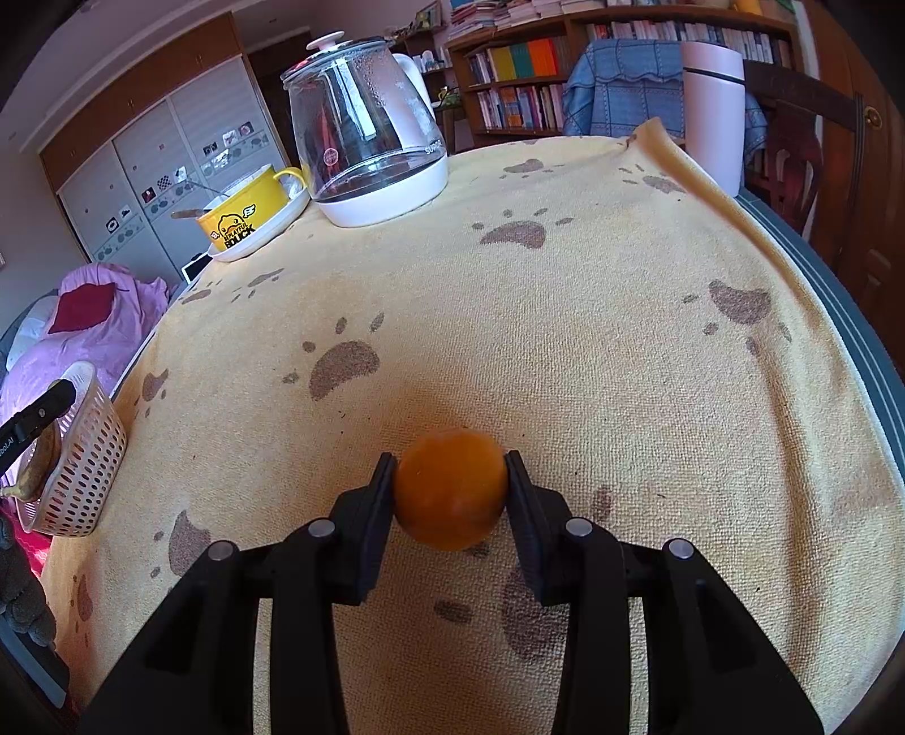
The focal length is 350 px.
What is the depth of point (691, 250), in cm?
18.1
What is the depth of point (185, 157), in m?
2.13
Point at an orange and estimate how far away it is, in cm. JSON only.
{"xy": [451, 475], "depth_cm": 9.8}
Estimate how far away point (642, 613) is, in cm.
8.0
